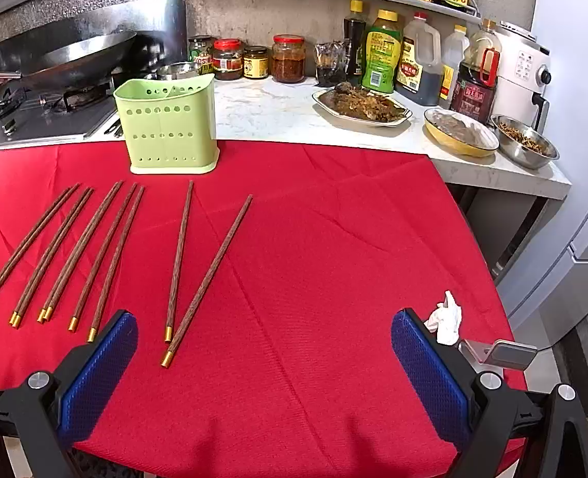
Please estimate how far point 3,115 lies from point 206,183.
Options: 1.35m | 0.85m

0.85m

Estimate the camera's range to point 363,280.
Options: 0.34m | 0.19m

0.34m

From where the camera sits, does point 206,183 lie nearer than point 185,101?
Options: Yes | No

No

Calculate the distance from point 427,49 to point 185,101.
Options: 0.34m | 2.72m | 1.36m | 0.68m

0.68m

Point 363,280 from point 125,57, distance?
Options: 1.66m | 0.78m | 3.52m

0.78m

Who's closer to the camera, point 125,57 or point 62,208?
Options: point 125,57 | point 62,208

point 62,208

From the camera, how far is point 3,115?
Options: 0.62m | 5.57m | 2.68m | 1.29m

0.62m

